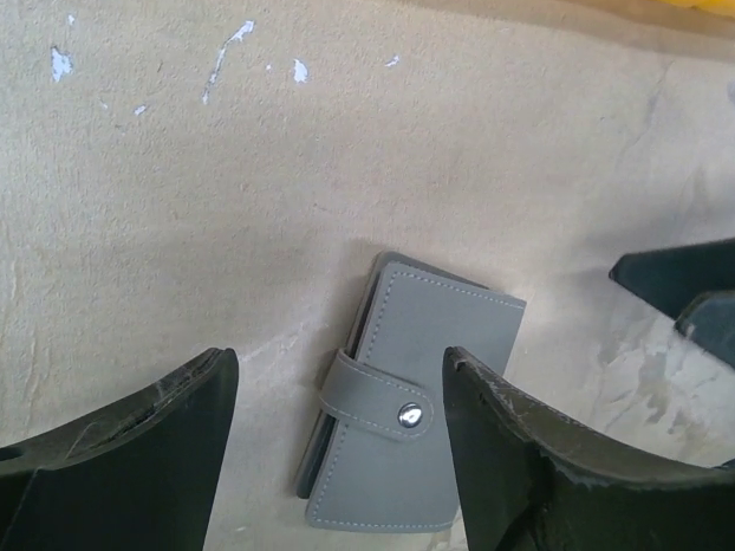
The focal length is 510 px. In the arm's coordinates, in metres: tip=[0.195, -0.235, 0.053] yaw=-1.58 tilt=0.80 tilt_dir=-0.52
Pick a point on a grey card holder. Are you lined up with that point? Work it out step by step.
Grey card holder: pixel (376, 472)
Where the gripper would land if lowered vertically: (290, 325)
Gap right in the picture: about 0.029 m
Gap up in the picture: about -0.059 m
Picture right, in the arm's axes = (cos(yaw), sin(yaw)) = (cos(-1.58), sin(-1.58)) = (-0.009, -1.000)
Picture up, in the arm's axes = (-sin(yaw), cos(yaw)) = (1.000, -0.009)
Move = gap right * picture right + gap up * picture up = 0.029 * (-0.009, -1.000) + (-0.059) * (1.000, -0.009) = (-0.059, -0.028) m
Target = tip + move = (0.195, -0.235) + (-0.059, -0.028) = (0.136, -0.263) m
Length of the move = sqrt((-0.059)^2 + (-0.028)^2) = 0.065 m
Lined up (within 0.02 m)? 0.065 >= 0.02, so no
